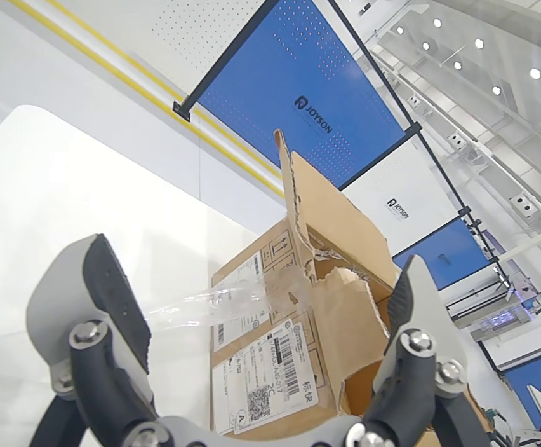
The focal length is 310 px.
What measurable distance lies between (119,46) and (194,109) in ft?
1.942

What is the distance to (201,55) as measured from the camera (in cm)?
190.9

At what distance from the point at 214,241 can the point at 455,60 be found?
8560 millimetres

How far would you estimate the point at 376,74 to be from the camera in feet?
7.199

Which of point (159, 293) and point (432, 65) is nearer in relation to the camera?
point (159, 293)

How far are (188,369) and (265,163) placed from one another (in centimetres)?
232.7

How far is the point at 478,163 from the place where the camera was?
20.441ft

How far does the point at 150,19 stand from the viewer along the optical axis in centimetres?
174.1

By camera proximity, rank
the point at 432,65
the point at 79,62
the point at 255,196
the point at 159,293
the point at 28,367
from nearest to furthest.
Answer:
the point at 28,367 → the point at 159,293 → the point at 79,62 → the point at 255,196 → the point at 432,65

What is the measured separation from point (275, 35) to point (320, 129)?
74.1 cm

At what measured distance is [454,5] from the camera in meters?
6.684

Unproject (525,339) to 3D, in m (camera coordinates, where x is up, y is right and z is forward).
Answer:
(-1.838, 4.071, 4.662)

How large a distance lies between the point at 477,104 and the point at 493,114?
0.398 meters

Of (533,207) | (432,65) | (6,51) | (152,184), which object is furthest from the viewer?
(432,65)

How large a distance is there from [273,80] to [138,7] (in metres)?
0.890

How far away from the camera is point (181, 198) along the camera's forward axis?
20.28 inches

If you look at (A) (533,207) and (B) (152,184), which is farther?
(A) (533,207)

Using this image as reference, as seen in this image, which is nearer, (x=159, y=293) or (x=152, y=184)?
(x=159, y=293)

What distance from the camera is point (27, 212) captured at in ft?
0.990

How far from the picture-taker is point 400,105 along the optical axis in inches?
92.39

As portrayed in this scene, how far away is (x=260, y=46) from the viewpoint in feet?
6.319

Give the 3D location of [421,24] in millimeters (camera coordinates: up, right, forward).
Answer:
(4535, 3436, 7089)

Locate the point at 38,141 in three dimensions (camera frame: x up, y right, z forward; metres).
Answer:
(0.103, -0.288, 0.363)
